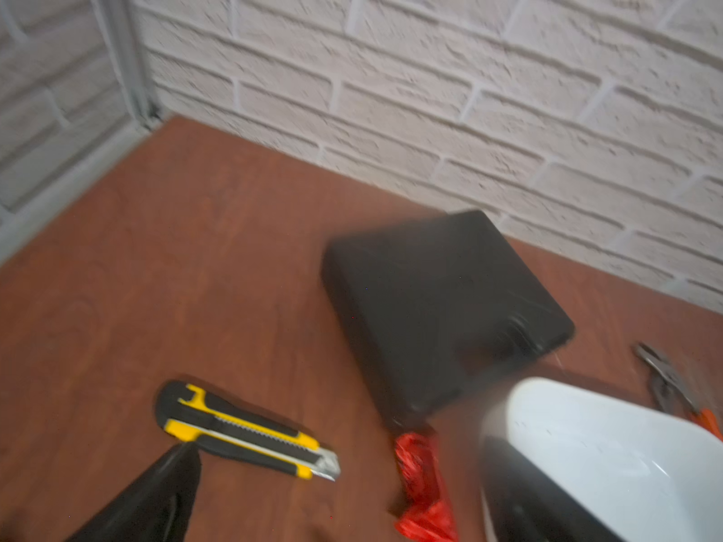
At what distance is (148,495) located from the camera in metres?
0.065

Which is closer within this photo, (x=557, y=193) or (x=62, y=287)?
(x=62, y=287)

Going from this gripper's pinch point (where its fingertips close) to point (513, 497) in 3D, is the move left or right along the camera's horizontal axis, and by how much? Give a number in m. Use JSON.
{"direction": "right", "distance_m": 0.044}

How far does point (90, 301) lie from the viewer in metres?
0.285

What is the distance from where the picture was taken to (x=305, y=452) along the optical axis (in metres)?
0.256

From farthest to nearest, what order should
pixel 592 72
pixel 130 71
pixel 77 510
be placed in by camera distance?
pixel 130 71 > pixel 592 72 > pixel 77 510

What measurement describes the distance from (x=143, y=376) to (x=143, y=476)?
24.3 centimetres

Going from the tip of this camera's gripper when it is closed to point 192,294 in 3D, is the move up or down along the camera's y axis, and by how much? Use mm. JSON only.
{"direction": "up", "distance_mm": 29}

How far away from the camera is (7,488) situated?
0.199 m

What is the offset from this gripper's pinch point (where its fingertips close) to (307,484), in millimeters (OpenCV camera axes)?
(-41, 117, 158)

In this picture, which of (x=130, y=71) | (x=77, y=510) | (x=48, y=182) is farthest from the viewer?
(x=130, y=71)

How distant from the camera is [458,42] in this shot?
0.391m

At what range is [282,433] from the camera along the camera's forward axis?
25.6 centimetres

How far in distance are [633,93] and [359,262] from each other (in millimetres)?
401

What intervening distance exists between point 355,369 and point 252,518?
0.146 meters

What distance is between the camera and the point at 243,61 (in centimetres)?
43.9

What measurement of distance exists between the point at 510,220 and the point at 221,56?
20.57 inches

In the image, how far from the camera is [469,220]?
40.8cm

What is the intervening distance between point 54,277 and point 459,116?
1.729 ft

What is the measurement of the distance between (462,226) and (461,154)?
0.152 meters

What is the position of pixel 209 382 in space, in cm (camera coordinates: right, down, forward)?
(-14.2, 9.8, 27.3)

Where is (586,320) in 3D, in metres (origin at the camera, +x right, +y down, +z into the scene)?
(0.324, 0.068, 0.458)

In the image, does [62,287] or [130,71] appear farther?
[130,71]

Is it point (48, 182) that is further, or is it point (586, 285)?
point (586, 285)

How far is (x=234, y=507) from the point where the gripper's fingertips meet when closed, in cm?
20.6

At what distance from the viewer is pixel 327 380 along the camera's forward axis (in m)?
0.303

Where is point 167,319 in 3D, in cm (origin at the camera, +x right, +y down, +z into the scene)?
(-19.7, 4.6, 29.5)
